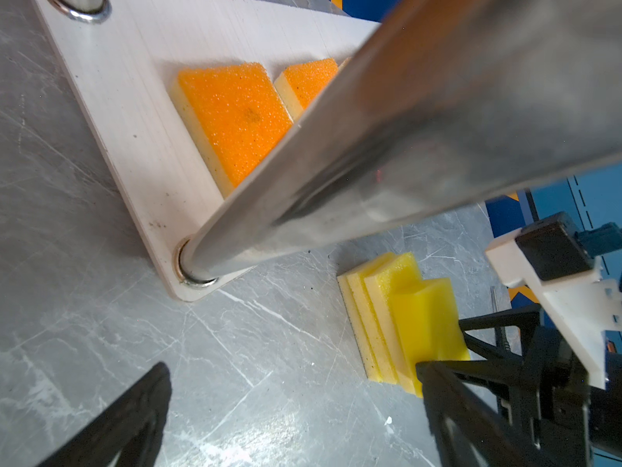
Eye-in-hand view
1. What's the distance from my viewpoint to the white bracket near (x=565, y=290) in metres?
0.177
2. Give me the depth of point (x=240, y=27). (Unit: metres)
0.218
3. From the white bracket near (x=565, y=290), how far is point (x=240, y=27) in metres?
0.302
4. Please tell me whether point (x=92, y=352) or point (x=399, y=269) is farther from the camera.
point (x=399, y=269)
5. Order point (x=6, y=230) and point (x=423, y=345) by distance to the camera: which is closest?
point (x=6, y=230)
6. Which one is more in the foreground, point (x=609, y=401) or point (x=406, y=351)?
point (x=609, y=401)
7. Estimate the true distance between point (x=399, y=269) and point (x=609, y=401). (Unit: metres)
0.156
